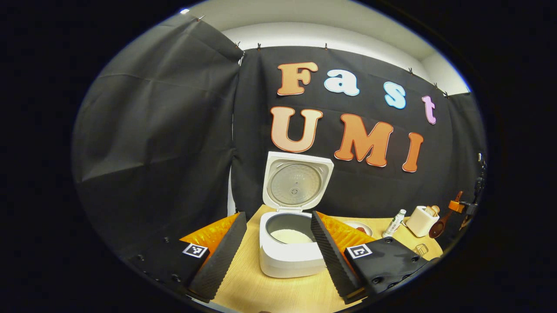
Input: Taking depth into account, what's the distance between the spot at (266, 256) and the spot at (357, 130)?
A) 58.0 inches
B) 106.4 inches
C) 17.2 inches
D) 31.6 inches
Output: D
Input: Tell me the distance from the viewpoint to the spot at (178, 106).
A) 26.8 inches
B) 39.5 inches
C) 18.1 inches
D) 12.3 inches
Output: C
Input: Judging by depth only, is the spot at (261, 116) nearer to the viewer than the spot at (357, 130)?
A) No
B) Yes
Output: A
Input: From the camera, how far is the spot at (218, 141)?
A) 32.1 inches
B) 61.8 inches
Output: A
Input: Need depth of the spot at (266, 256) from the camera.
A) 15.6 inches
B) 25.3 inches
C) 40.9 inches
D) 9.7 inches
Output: D
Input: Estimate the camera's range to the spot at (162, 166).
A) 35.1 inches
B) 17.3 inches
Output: B
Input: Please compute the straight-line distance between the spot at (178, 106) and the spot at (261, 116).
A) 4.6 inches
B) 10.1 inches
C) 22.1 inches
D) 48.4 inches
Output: C
